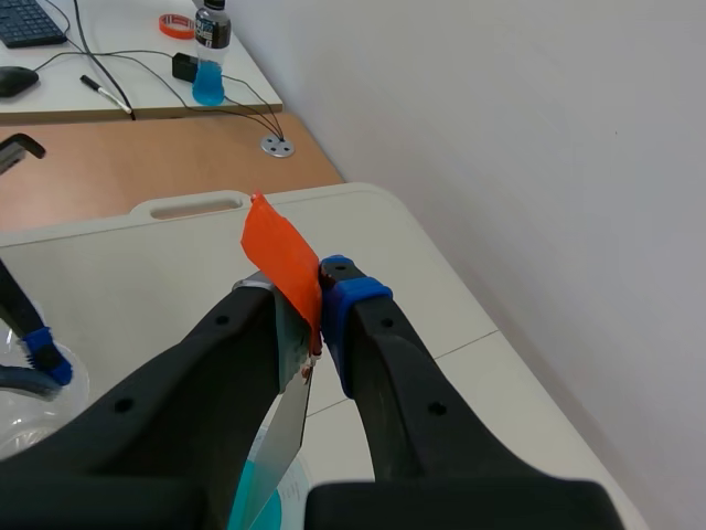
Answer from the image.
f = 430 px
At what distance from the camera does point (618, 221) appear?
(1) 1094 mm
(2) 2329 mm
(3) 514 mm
3
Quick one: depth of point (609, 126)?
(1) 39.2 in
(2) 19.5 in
2
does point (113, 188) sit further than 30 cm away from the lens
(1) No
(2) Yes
2
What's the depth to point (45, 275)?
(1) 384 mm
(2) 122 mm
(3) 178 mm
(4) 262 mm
1
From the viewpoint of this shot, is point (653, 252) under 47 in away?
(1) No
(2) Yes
2
